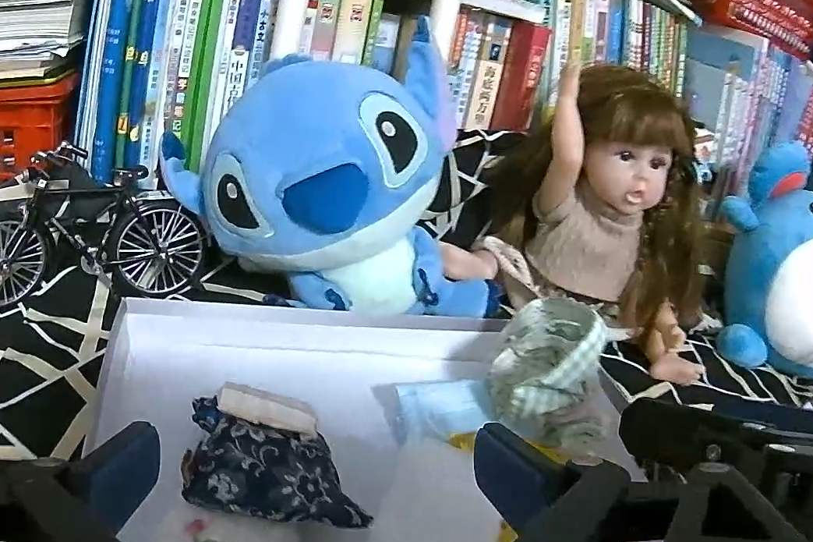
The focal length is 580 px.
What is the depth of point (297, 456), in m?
0.227
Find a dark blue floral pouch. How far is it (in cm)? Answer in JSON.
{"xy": [266, 473], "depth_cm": 21.6}
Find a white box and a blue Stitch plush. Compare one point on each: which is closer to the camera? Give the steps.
White box: at (294, 345), depth ≈ 35.0 cm
Blue Stitch plush: at (333, 204), depth ≈ 31.0 cm
Depths: 31.0 < 35.0
Closer to the camera: blue Stitch plush
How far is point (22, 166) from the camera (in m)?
0.356
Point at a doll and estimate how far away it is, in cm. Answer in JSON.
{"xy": [606, 212], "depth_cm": 40.6}
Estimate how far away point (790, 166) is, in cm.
42.8
